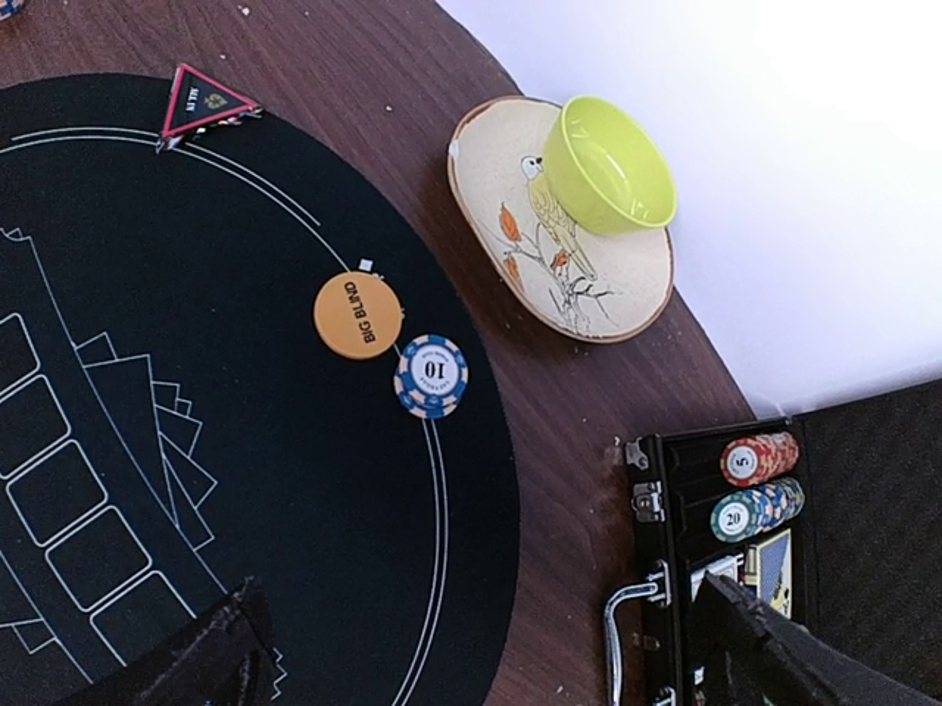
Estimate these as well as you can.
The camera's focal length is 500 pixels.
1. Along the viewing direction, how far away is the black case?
Approximately 33.0 cm.
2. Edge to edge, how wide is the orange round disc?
Approximately 4.8 cm.
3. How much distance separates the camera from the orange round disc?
Approximately 26.1 cm.
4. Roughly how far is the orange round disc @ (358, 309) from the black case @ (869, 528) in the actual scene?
Approximately 45.5 cm.
